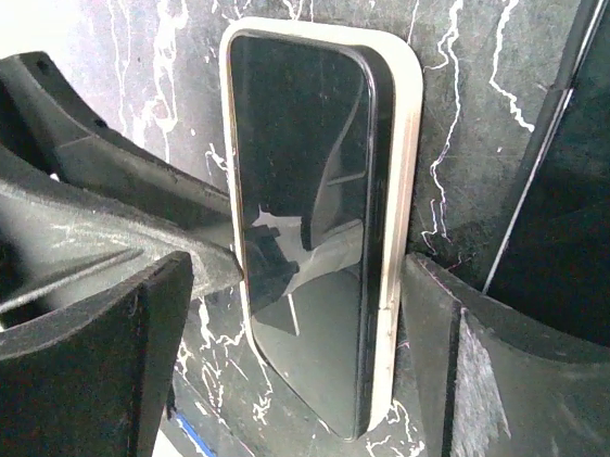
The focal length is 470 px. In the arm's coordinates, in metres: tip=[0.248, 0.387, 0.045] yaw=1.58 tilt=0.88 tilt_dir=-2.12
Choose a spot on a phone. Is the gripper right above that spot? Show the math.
Phone: pixel (322, 81)
Spot straight below the gripper: (315, 251)
Gap right in the image ≈ 0.005 m
Gap up in the image ≈ 0.056 m
Image right, in the arm's axes = (cos(yaw), sin(yaw)) = (cos(1.58), sin(1.58)) = (-0.009, 1.000)
Image up, in the arm's axes = (-sin(yaw), cos(yaw)) = (-1.000, -0.009)
Move = gap right · image right + gap up · image up = 0.005 · (-0.009, 1.000) + 0.056 · (-1.000, -0.009) = (-0.056, 0.004) m
Goal = tip + move = (0.248, 0.387) + (-0.056, 0.004) = (0.192, 0.391) m
Distance to move = √((-0.056)² + 0.004²) = 0.056 m
Lined up (within 0.02 m)? 0.056 ≥ 0.02, so no
